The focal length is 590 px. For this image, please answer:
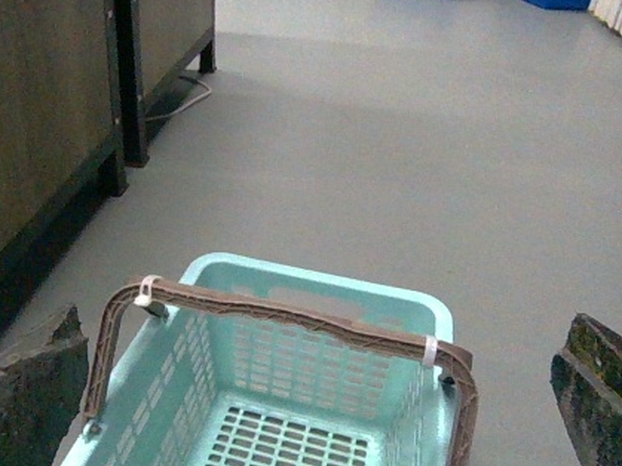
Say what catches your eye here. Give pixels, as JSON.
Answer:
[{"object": "empty basket", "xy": [318, 278]}]

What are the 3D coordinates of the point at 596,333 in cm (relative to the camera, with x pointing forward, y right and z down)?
(9.5, 4.4, 1.5)

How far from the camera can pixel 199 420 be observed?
68.2 centimetres

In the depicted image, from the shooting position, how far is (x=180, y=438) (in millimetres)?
631

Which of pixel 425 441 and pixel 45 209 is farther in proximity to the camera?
pixel 45 209

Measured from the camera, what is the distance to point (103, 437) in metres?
0.463

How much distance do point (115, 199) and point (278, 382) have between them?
1.967 feet

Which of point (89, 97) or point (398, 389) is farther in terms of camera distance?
point (89, 97)

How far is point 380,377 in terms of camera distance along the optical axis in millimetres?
682

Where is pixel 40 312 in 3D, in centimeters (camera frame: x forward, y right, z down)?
(85.1, -39.7, 11.7)

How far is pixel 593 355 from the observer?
97mm

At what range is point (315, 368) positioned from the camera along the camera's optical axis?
0.694 metres

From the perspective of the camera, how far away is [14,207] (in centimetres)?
76.1

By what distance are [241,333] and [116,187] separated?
59.0cm

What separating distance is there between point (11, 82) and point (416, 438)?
626mm

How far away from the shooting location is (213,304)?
17.17 inches

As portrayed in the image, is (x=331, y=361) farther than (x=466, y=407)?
Yes

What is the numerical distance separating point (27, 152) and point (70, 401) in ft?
2.569
